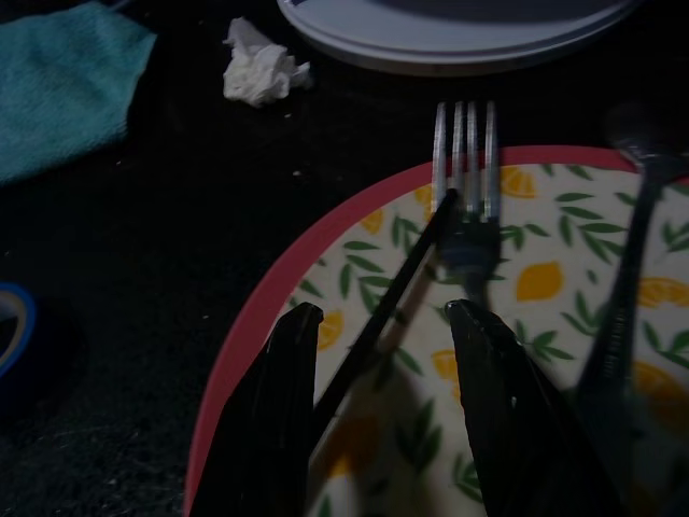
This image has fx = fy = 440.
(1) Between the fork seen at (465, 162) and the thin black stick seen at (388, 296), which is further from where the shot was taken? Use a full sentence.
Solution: Between the thin black stick seen at (388, 296) and the fork seen at (465, 162), the one lying at greater depth is the fork.
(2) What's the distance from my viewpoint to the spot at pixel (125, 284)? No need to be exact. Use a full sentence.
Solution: The range from the camera to the spot at pixel (125, 284) is 0.17 m.
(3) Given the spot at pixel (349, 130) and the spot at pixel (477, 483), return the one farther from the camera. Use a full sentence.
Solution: Of the spot at pixel (349, 130) and the spot at pixel (477, 483), the more distant from the viewpoint is the spot at pixel (349, 130).
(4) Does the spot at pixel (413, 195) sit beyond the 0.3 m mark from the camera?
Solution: No.
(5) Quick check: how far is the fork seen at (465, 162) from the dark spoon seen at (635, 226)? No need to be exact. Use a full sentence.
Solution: The vector from the fork seen at (465, 162) to the dark spoon seen at (635, 226) has a length of 0.06 m.
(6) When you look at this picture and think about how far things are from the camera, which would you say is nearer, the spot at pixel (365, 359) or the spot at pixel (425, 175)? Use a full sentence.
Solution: Of the spot at pixel (365, 359) and the spot at pixel (425, 175), the one in front from the camera's view is the spot at pixel (365, 359).
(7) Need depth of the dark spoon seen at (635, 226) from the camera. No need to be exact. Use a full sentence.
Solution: Measured from the camera, the dark spoon seen at (635, 226) is 0.15 m away.
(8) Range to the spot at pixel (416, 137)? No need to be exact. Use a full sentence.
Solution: Measured from the camera, the spot at pixel (416, 137) is 0.20 m away.
